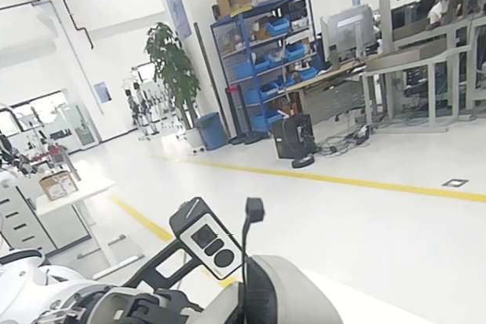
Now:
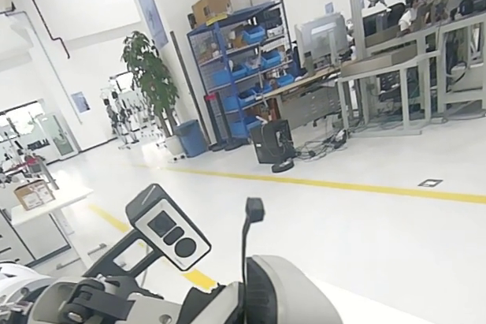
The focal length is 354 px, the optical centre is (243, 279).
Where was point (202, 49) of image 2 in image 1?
[225, 41]
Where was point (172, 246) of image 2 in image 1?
[212, 257]
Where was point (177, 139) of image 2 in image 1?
[197, 131]
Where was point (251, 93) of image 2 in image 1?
[273, 86]
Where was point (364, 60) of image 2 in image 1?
[390, 54]
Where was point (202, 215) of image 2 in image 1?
[221, 209]
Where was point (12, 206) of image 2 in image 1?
[36, 196]
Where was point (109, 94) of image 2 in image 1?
[130, 85]
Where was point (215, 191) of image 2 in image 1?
[233, 185]
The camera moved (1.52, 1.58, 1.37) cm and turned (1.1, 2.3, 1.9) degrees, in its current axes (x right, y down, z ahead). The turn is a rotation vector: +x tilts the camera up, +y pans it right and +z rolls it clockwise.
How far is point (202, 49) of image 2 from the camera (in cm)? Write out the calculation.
Same point in image 1: (225, 41)
Lens distortion: small
Without the rotation = (225, 41) rotated by (-1.1, -2.3, -1.9) degrees = (203, 51)
Shift in y = 51 - 49 = 2 px, too small to triangulate
Depth by eye: about 433.3 cm
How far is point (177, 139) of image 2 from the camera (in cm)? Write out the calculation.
Same point in image 1: (197, 131)
Lens distortion: small
Without the rotation = (197, 131) rotated by (-1.1, -2.3, -1.9) degrees = (178, 140)
Shift in x = 178 - 177 = 1 px, too small to triangulate
Depth by eye: about 519.5 cm
